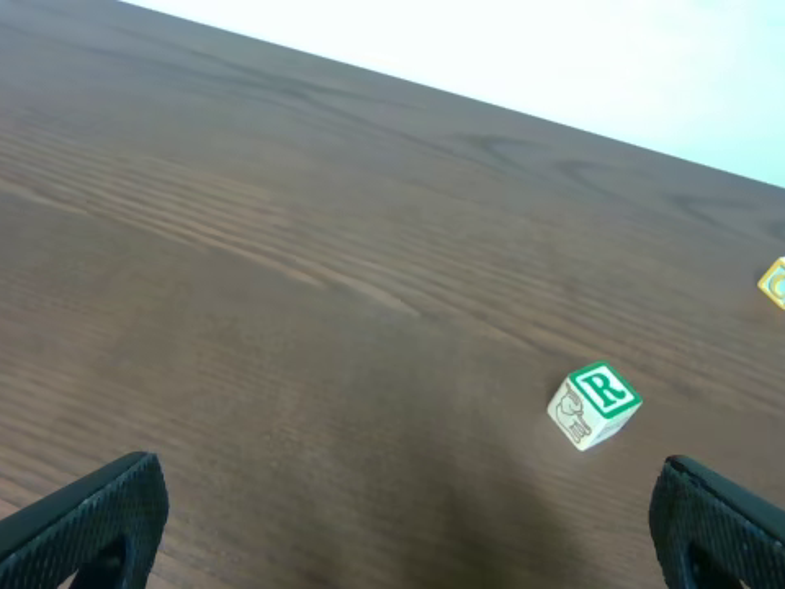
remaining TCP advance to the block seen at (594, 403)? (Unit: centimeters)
approximately 14.3cm
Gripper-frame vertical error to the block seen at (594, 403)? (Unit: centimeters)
down by 9.2cm
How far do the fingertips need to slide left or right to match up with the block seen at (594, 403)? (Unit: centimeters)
right by 9.5cm
